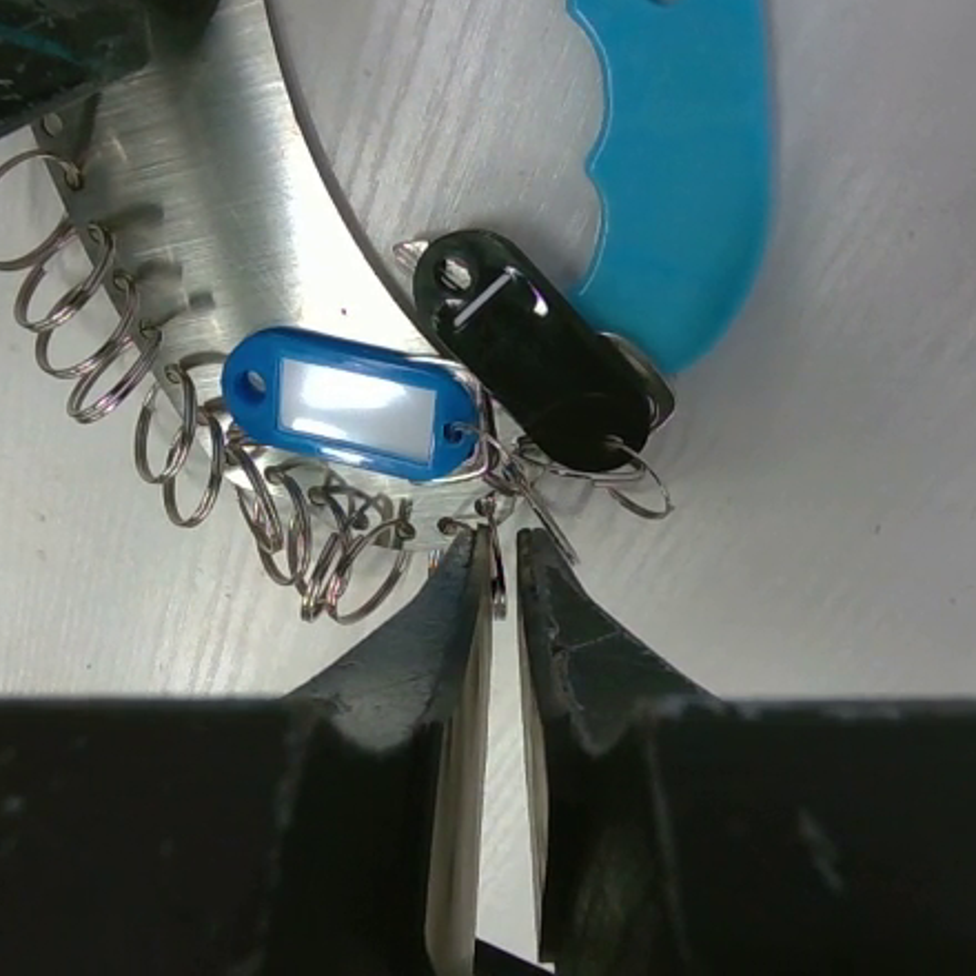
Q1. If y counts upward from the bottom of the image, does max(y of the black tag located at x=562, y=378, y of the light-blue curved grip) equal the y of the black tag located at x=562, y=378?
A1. no

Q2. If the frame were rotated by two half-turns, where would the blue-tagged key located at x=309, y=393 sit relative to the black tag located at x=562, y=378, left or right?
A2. left

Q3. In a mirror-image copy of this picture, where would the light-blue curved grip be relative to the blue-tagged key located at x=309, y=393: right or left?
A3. left

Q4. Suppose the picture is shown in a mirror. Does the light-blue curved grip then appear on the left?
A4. yes

